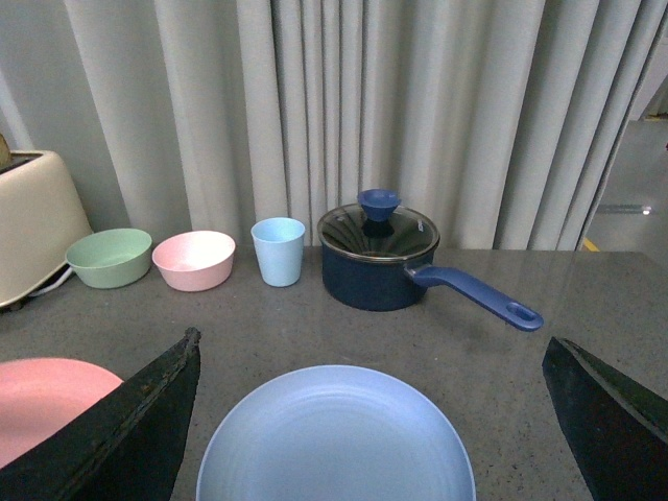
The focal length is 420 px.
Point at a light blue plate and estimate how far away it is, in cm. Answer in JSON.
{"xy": [335, 438], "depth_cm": 38.5}
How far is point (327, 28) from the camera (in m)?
0.529
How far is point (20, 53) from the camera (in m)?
0.578
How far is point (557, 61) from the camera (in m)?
0.545
